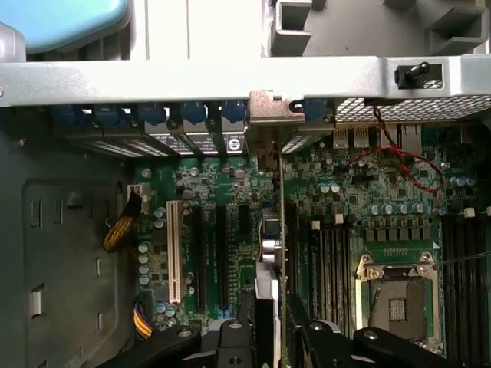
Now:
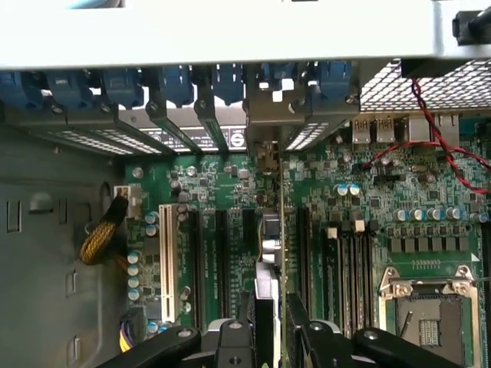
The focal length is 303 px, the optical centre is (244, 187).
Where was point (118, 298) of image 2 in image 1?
[130, 284]
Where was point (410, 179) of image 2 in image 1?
[382, 178]
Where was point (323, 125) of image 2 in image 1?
[307, 137]
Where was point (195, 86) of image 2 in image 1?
[206, 107]
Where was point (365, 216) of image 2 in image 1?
[344, 211]
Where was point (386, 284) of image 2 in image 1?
[361, 268]
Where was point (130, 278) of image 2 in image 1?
[141, 266]
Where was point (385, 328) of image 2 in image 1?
[360, 307]
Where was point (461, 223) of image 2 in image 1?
[425, 216]
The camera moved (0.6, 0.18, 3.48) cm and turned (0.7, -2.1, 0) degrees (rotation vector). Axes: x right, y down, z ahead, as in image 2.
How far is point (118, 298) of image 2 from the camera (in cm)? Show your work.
Same point in image 1: (130, 284)
Lens distortion: small
Corrected for the turn = (130, 284) rotated by (-0.7, 2.1, 0) degrees = (142, 287)
Disparity in x = 142 − 118 = 24 px
Pixels from centre = 142 − 244 = -102 px
Depth = (focal length × move right − pixels from centre × move ahead) / disparity = (303 × 0.6 − (-102) × 3.48) / 24 = (181.8 − (-354.96)) / 24 = 536.76 / 24 = 22.4 cm
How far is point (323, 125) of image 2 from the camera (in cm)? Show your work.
Same point in image 1: (307, 137)
Lens distortion: small
Corrected for the turn = (307, 137) rotated by (-0.7, 2.1, 0) degrees = (319, 140)
Disparity in y = 140 − 125 = 15 px
Pixels from centre = 140 − 187 = -47 px
Depth = (focal length × move down − pixels from centre × move ahead) / disparity = (303 × 0.18 − (-47) × 3.48) / 15 = (54.54 − (-163.56)) / 15 = 218.1 / 15 = 14.5 cm
